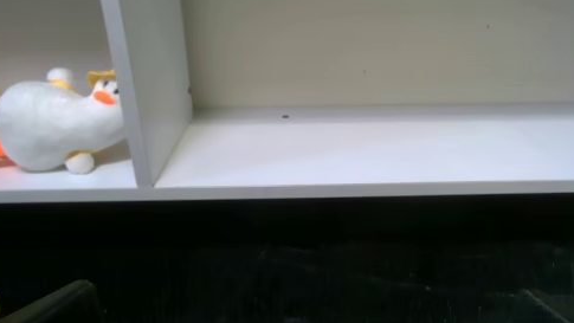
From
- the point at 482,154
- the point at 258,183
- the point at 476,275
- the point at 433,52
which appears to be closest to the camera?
the point at 258,183

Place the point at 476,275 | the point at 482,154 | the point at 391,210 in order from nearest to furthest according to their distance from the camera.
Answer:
the point at 476,275 < the point at 482,154 < the point at 391,210

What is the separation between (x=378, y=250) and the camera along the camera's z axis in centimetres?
37.2

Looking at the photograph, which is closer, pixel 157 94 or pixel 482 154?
pixel 157 94

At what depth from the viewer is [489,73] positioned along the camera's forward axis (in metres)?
0.489

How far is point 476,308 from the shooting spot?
306 millimetres

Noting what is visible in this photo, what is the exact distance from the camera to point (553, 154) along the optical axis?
0.369 meters

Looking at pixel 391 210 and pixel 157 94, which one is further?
pixel 391 210

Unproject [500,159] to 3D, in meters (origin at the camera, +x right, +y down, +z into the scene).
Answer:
(0.198, -0.002, 0.361)

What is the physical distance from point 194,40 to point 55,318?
1.353 ft

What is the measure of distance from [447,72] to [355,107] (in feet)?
0.397

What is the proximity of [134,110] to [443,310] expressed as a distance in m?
0.283

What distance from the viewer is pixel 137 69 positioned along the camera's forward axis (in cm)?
28.3

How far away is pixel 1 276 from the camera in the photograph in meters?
0.347

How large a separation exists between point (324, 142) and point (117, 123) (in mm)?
194

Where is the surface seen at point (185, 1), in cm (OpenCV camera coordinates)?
(-11.2, -17.6, 43.1)

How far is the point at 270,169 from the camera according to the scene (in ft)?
1.116

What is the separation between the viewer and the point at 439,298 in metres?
0.316

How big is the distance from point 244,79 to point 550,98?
15.69 inches

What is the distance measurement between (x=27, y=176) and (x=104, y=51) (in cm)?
17.3

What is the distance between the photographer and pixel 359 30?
1.503ft

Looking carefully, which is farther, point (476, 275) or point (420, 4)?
point (420, 4)

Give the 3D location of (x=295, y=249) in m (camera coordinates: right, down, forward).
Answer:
(0.008, 0.086, 0.377)
